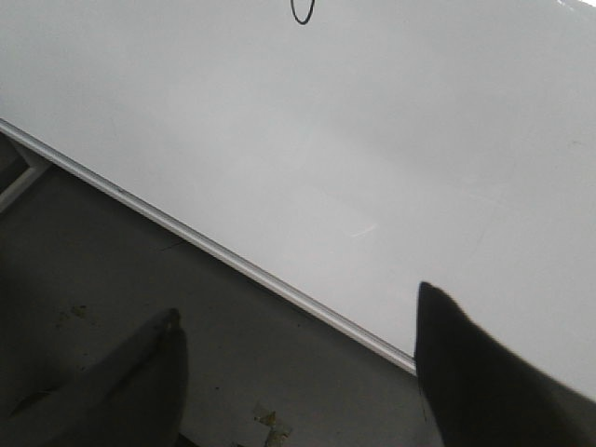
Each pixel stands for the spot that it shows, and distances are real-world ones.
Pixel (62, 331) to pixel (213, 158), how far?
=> 90.8 cm
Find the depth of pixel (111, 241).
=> 125.7 cm
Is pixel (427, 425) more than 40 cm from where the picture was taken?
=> yes
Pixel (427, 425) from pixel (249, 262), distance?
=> 83.3 cm
